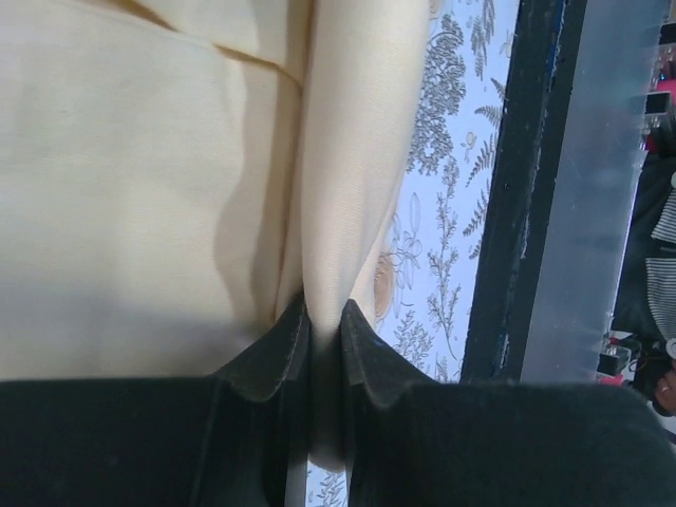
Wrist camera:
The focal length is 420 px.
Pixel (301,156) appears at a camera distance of 13 cm.
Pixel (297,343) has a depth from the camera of 10 cm.
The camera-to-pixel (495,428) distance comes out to 3 cm.
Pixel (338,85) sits 12 cm from the camera.
